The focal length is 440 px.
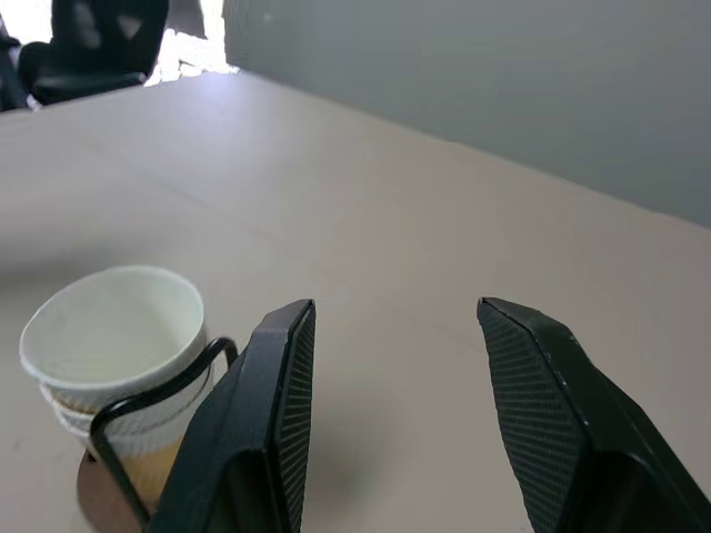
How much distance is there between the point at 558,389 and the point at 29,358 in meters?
0.202

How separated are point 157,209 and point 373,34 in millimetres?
626

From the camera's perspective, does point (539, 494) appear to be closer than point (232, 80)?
Yes

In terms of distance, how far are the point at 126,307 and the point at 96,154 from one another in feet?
1.504

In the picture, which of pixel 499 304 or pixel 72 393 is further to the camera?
pixel 72 393

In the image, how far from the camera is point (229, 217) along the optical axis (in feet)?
1.589

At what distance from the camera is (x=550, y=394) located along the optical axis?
2.67 inches

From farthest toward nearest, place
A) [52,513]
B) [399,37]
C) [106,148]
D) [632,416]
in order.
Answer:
[399,37] → [106,148] → [52,513] → [632,416]

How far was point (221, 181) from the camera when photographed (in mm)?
548

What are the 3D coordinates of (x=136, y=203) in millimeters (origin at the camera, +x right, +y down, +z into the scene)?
(-242, -69, 494)

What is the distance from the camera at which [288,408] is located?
66 millimetres

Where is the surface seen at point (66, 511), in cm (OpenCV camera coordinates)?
(-15.7, 13.6, 24.0)

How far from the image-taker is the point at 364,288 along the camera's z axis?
408 mm

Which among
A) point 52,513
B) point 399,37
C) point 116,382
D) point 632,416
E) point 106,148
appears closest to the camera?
point 632,416

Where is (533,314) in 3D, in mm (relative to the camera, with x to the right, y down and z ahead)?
(35, 9, 83)

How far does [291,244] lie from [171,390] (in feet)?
0.907

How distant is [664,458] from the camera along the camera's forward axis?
0.196 ft

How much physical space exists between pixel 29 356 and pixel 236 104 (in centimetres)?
68.8

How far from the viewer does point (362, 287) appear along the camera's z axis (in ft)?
1.342

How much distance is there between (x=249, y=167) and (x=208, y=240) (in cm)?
17.3

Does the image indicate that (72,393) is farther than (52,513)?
No

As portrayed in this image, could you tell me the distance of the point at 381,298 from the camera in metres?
0.398

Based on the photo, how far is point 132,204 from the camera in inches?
19.35
